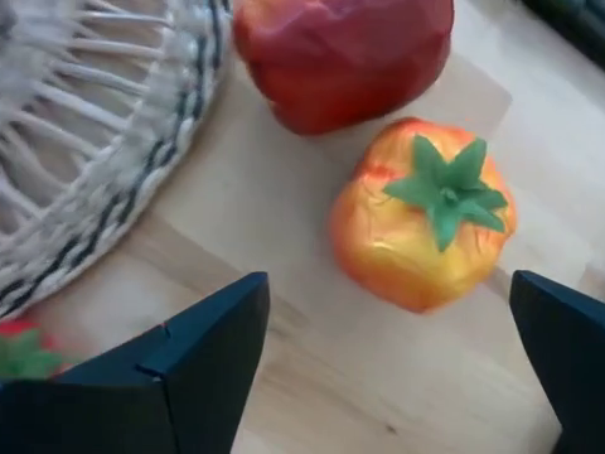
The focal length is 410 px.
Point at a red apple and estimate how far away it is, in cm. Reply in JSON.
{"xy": [343, 57], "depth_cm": 14.9}
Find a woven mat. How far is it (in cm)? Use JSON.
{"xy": [81, 150], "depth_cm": 17.8}
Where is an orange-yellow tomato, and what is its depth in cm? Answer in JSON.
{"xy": [421, 233], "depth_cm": 14.8}
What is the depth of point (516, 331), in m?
0.22
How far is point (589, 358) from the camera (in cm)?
7.7
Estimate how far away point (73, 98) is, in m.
0.18
